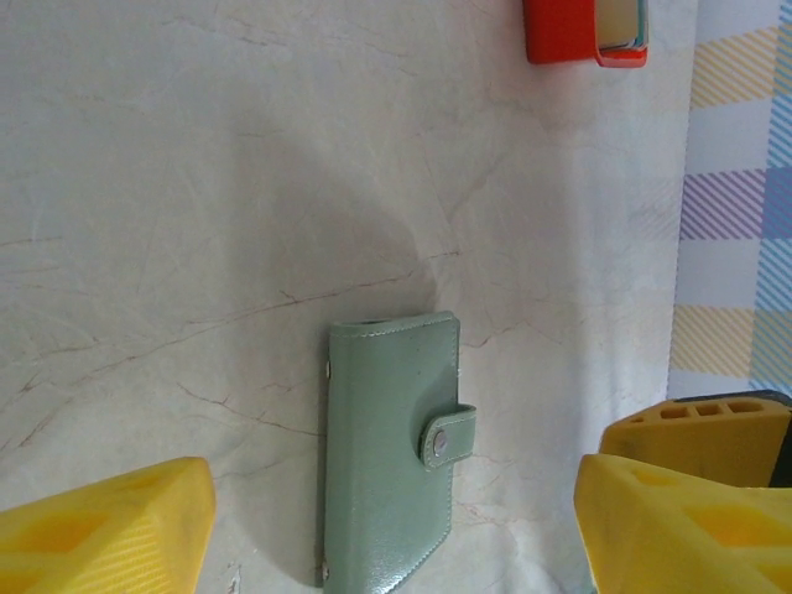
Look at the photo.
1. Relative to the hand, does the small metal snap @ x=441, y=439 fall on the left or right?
Right
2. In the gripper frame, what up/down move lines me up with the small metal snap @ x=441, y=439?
2.5 inches down
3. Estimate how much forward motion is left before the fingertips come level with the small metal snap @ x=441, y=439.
About 3.2 inches
